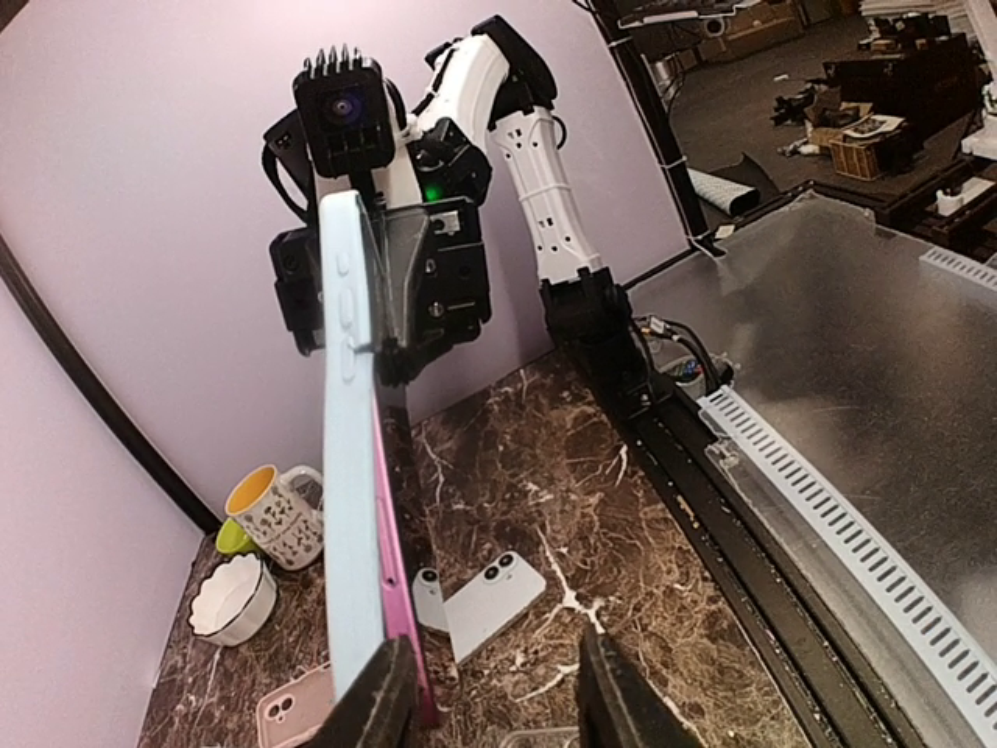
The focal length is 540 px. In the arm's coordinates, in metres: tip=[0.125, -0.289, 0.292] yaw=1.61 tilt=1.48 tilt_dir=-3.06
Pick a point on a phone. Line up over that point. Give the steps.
Phone: pixel (399, 592)
Where the gripper would land: below the picture
Error right in the picture ≈ -0.016 m
Error up in the picture ≈ 0.013 m
Picture right, in the arm's axes = (cos(yaw), sin(yaw)) = (cos(1.61), sin(1.61)) = (-0.039, 0.999)
Picture up, in the arm's axes = (-sin(yaw), cos(yaw)) = (-0.999, -0.039)
Move = error right × picture right + error up × picture up = -0.016 × (-0.039, 0.999) + 0.013 × (-0.999, -0.039) = (-0.012, -0.016) m
Goal = tip + move = (0.125, -0.289) + (-0.012, -0.016) = (0.113, -0.305) m
Distance to move = √((-0.012)² + (-0.016)²) = 0.02000 m
Lined up already (within 0.02 m)? 0.02000 ≥ 0.02, so no
